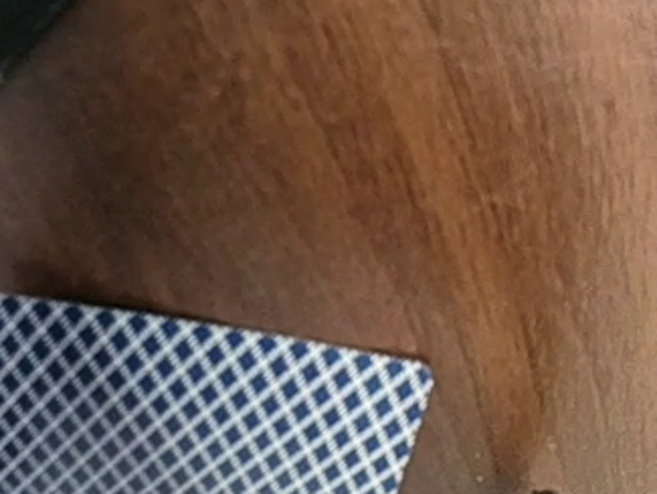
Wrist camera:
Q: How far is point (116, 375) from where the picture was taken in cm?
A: 8.8
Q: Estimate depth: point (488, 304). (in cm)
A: 8.4
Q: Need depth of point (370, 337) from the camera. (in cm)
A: 8.8
